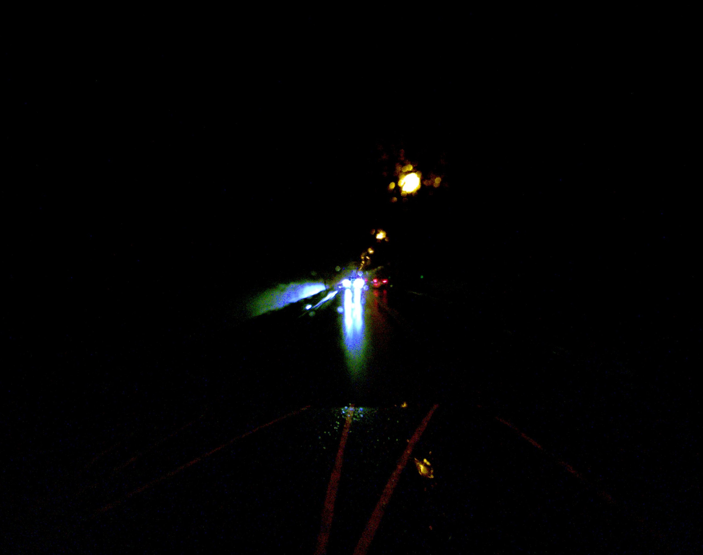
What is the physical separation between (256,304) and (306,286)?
29.7ft

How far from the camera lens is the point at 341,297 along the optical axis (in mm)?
20425

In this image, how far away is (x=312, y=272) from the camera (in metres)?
20.6

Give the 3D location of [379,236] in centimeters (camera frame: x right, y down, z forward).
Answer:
(208, -348, 1958)

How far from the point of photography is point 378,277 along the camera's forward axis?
32.2 meters

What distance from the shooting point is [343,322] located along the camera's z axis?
925cm

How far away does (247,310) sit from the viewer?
315 inches

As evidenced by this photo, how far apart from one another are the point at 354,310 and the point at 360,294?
11.6 meters

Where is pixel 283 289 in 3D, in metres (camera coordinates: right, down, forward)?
(-3.46, 0.46, 12.37)

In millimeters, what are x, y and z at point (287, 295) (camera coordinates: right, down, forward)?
(-3423, 805, 12897)

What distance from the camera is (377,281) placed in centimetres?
3200

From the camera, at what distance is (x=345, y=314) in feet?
36.5

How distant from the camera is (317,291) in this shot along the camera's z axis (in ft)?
72.6

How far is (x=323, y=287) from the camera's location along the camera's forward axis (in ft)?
88.7
